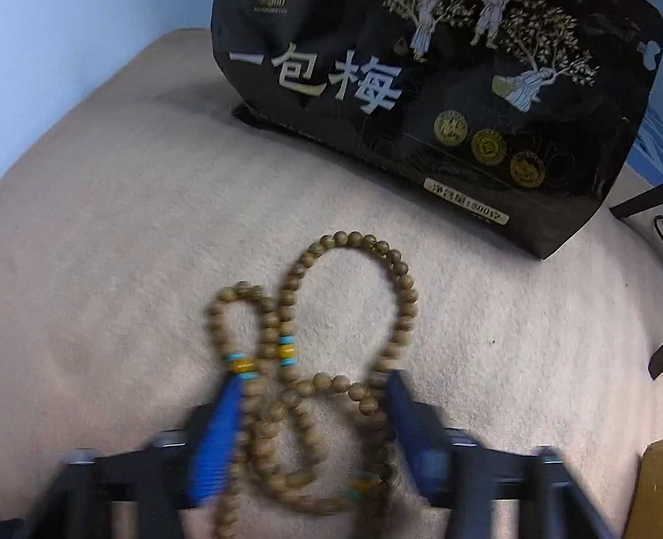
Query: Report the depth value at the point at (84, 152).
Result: 186 mm.
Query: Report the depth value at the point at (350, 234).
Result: 140 mm.
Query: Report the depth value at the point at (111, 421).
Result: 92 mm.
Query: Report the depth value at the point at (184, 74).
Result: 246 mm.
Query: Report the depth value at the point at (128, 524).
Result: 70 mm.
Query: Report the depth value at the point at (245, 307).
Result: 120 mm.
